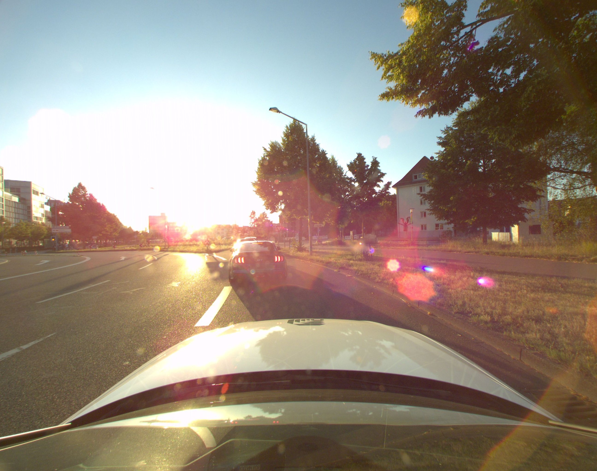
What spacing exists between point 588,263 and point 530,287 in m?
5.48

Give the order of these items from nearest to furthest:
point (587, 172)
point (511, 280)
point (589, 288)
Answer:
1. point (589, 288)
2. point (511, 280)
3. point (587, 172)

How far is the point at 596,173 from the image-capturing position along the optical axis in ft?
39.7

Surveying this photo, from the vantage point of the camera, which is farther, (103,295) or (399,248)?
(399,248)

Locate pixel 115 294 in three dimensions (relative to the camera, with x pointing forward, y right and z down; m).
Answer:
(5.92, -4.96, 1.59)

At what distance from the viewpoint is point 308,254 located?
643 inches

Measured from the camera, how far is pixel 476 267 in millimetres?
8393

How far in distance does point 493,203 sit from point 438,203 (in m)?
2.90

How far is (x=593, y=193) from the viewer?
13.7 m

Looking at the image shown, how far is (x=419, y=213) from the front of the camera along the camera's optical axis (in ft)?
157

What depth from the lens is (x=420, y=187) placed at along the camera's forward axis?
4777 cm

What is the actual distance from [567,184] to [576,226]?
2771 millimetres

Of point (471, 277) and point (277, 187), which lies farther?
point (277, 187)

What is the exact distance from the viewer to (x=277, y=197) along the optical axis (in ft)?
58.7

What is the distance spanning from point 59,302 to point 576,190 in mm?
27769

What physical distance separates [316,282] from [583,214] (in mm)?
17998

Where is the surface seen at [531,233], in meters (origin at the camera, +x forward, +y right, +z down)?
(19.63, 20.06, -0.08)

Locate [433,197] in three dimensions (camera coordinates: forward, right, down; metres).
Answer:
(15.34, 8.96, -2.47)

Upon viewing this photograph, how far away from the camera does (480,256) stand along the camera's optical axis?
11.3 metres

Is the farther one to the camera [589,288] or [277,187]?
[277,187]

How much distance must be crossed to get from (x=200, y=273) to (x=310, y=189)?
12.6 meters

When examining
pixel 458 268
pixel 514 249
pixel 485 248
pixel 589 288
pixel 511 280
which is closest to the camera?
pixel 589 288

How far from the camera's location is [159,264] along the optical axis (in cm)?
1276
